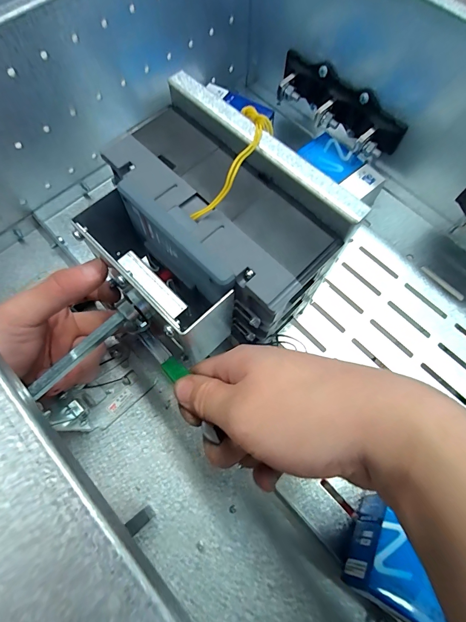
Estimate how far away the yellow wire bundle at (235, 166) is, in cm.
20.9
